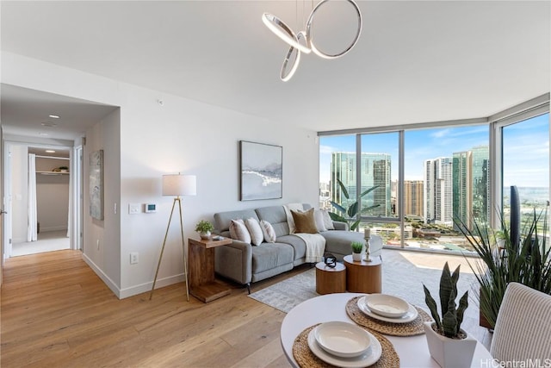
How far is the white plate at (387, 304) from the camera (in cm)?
135.8
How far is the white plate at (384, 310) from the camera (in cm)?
127.6
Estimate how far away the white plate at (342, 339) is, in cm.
107.3
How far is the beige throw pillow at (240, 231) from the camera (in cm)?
351.0
